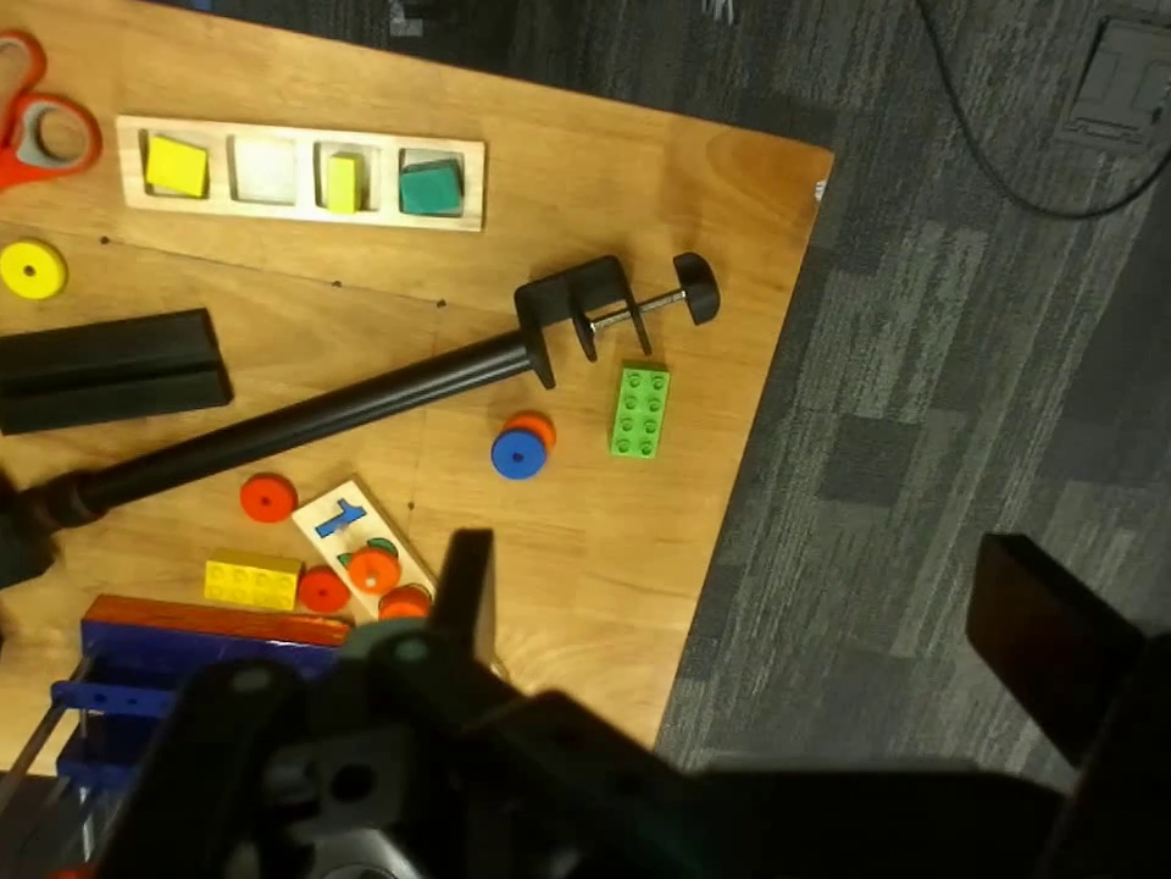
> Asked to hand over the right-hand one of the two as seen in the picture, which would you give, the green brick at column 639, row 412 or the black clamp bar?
the green brick
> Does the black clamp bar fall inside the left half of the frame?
yes
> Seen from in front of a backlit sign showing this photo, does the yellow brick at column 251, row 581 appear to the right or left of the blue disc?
left
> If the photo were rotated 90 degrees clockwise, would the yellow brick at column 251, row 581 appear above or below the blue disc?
above
